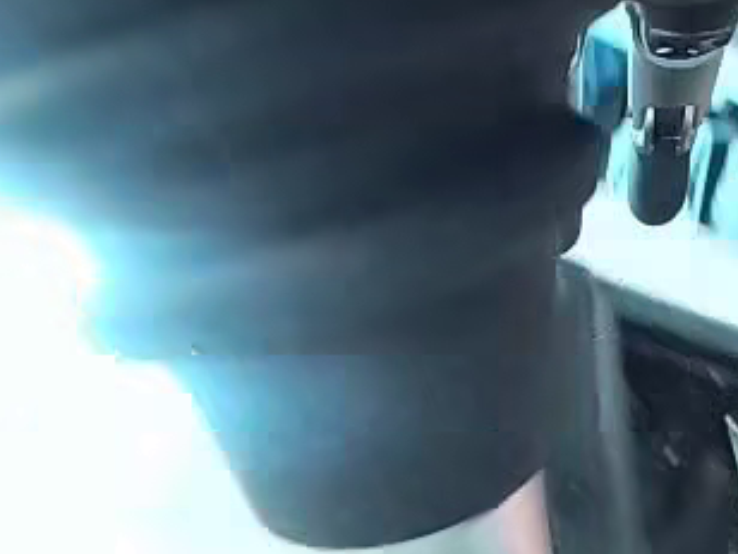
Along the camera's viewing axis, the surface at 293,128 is 4.9 centimeters out.
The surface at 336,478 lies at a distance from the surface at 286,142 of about 2.8 centimeters.
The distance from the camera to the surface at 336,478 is 6.1 centimeters.
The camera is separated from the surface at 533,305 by 6.0 centimeters.
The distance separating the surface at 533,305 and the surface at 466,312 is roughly 0.8 centimeters.
